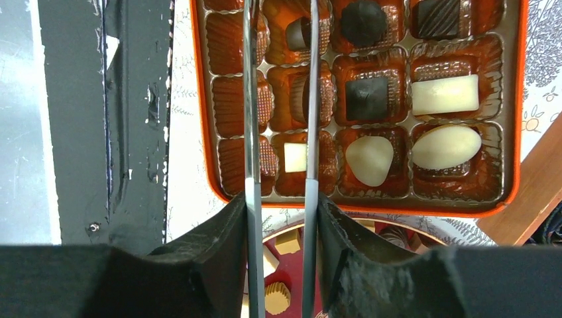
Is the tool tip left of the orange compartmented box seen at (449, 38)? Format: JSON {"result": true}
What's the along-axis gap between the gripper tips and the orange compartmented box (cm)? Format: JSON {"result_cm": 8.4}
